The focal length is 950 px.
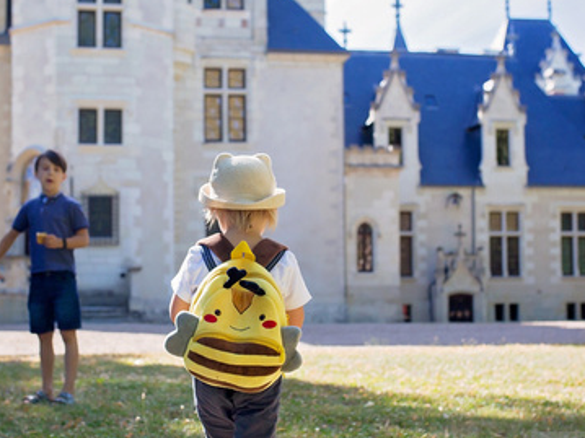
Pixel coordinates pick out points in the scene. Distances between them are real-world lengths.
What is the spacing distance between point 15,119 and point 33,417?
17733 mm

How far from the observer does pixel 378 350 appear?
1293cm

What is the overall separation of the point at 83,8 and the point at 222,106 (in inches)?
180

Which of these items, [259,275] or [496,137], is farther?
[496,137]

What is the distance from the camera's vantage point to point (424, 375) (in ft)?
31.2

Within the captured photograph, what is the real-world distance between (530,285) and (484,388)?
74.4 ft

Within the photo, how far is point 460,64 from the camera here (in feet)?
112

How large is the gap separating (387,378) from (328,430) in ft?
10.8

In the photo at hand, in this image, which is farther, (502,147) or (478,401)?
(502,147)

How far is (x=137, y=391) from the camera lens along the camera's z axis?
7.93 m

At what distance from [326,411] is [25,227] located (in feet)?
8.51

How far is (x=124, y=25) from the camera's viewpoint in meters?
22.7

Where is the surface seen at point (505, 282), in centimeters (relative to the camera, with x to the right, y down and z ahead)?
(674, 201, 3004)

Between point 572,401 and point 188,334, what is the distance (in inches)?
196

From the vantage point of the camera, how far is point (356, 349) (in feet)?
43.6

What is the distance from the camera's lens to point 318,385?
8.51 meters

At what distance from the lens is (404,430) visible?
597cm

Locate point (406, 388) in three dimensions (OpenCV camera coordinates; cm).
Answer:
(100, 148, 829)

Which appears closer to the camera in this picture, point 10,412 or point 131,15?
point 10,412

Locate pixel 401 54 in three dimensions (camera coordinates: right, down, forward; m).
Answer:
(3.91, -5.89, 34.19)

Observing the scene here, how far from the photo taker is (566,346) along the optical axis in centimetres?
1372

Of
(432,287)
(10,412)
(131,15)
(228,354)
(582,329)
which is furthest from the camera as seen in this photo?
(432,287)

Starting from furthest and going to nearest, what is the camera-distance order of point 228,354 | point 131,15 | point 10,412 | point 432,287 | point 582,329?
point 432,287 → point 131,15 → point 582,329 → point 10,412 → point 228,354
